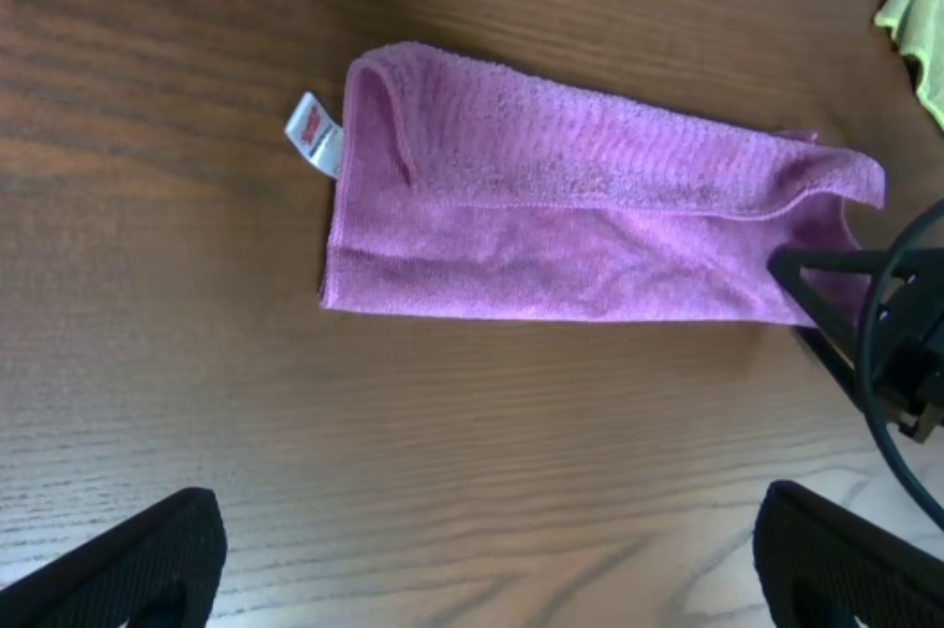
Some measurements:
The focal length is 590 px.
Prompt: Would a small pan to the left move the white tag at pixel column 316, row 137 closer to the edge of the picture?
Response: no

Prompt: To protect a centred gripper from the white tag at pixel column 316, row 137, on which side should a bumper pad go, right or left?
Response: left

